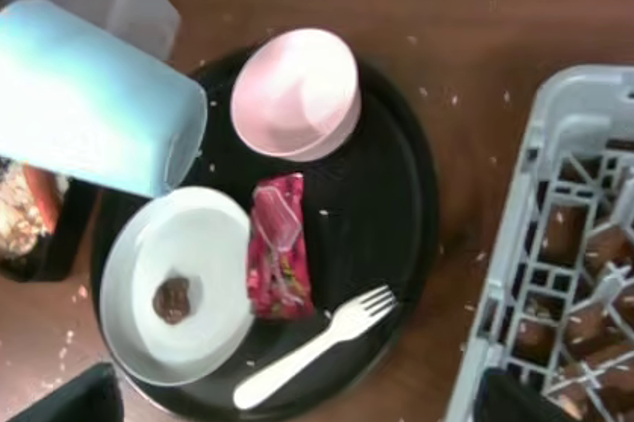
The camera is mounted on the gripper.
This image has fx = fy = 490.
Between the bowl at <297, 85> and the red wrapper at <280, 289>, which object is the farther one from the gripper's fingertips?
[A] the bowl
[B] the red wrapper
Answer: A
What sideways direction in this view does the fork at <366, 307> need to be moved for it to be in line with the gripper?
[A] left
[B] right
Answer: A
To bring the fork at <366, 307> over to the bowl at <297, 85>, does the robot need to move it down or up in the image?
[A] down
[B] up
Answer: B
